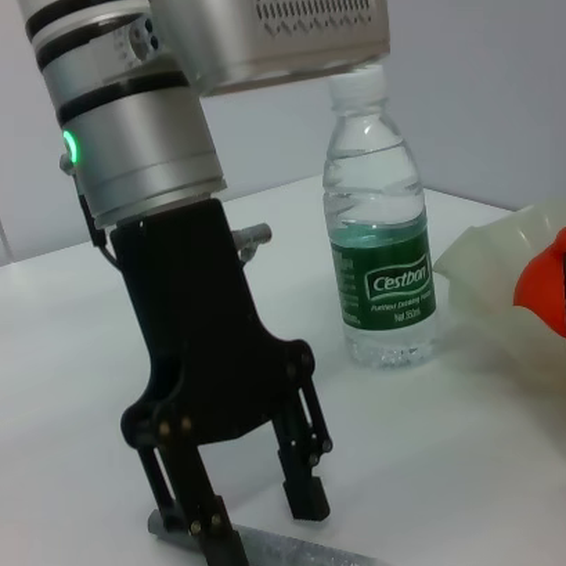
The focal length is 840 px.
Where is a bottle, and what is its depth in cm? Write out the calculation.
Pixel: (379, 259)
Opposite edges: (325, 223), (425, 210)
Size in pixels = sqrt((425 - 325)^2 + (223 - 210)^2) = 101 px
Actual size ≈ 5.9 cm
Distance = focal length * actual size / size in pixels = 840 * 5.9 / 101 = 49.1 cm
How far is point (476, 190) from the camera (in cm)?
80.3
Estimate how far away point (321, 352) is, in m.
0.56
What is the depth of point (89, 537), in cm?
41.2
